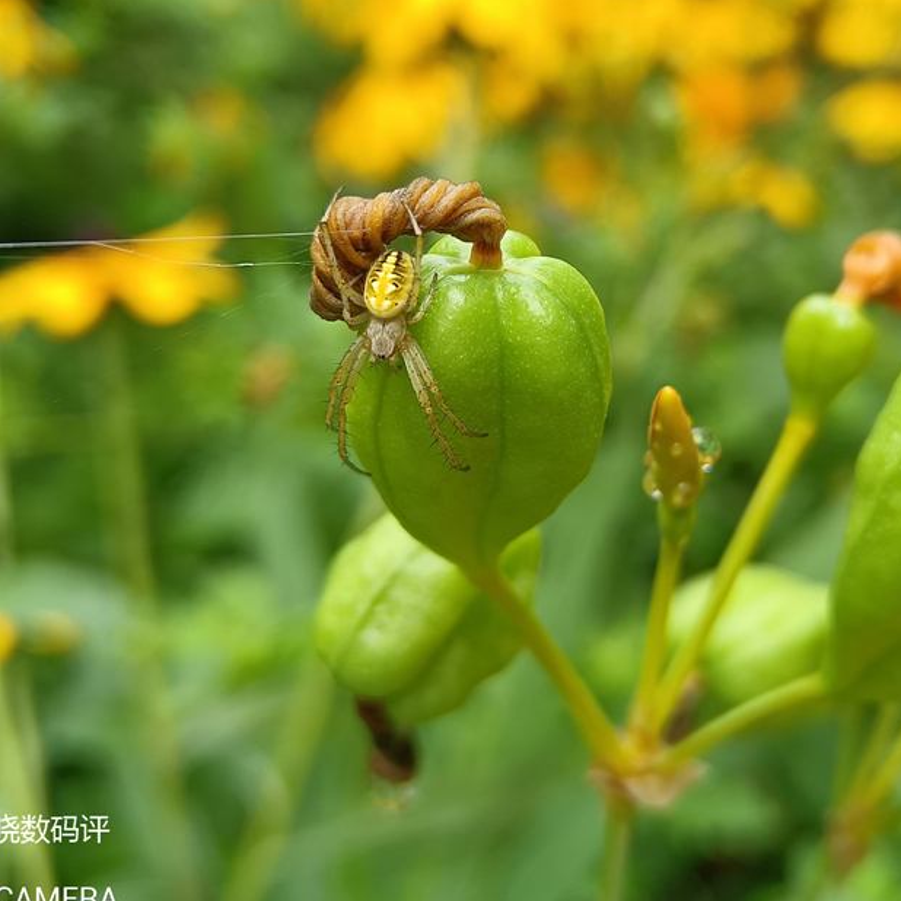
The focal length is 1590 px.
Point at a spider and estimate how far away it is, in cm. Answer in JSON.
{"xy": [387, 334], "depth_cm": 9.7}
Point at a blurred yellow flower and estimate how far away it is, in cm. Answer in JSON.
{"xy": [107, 279], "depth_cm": 30.1}
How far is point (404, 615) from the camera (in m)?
0.120
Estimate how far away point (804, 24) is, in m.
0.442
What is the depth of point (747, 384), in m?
0.352
